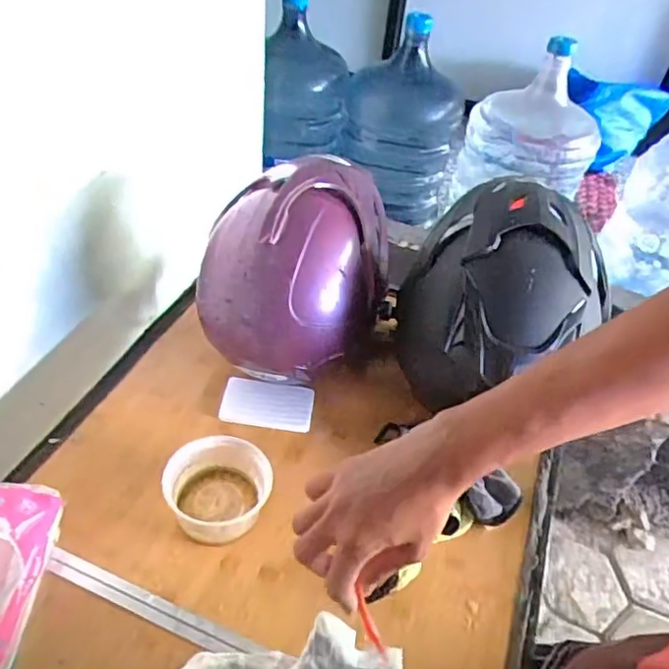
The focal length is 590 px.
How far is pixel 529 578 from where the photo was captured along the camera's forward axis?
637 mm

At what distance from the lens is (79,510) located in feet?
2.156

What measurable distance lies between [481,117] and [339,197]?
0.646 m

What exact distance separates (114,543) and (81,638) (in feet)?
0.314

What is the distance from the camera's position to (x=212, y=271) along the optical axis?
70.5cm

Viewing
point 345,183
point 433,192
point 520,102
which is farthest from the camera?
point 433,192

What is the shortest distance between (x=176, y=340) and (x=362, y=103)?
75.9cm

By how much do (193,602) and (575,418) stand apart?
16.65 inches

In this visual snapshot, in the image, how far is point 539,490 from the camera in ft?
2.297

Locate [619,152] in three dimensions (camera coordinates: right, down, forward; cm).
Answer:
(83.1, -53.2, 171.4)

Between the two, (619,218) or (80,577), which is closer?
(80,577)

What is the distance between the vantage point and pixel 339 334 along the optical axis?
70.4cm

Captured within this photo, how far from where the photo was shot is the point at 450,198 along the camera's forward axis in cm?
140.0

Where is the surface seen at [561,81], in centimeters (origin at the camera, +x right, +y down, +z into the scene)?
(43.2, -48.3, 111.9)

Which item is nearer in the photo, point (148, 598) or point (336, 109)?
point (148, 598)

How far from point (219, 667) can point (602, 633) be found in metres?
1.111

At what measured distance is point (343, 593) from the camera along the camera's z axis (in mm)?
440

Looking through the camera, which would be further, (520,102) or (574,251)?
(520,102)

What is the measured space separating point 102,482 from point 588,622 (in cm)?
112.0

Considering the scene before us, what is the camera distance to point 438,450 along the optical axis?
419 millimetres

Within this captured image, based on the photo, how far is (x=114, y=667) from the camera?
553 millimetres

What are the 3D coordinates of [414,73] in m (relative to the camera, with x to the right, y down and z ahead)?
(0.171, -0.558, 1.254)

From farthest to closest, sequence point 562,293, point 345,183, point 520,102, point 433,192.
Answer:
point 433,192 > point 520,102 > point 345,183 > point 562,293
